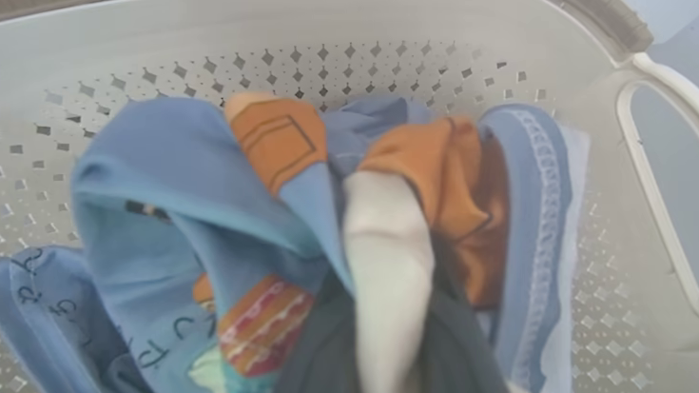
Seen from the camera, pixel (132,10) lies at a depth of 159 millimetres.
The camera's distance to pixel (680,374) comes out to 151 millimetres.
Looking through the camera, pixel (392,9) is about 174 millimetres away.
Pixel (664,356) lies at a distance from pixel (601,119) of about 85 millimetres.
The distance between the lens and pixel (529,59) is 178 millimetres.
By my estimate, pixel (664,356) is 157 millimetres from the camera.
Along the camera's viewing axis, pixel (601,119) is 167 millimetres out.
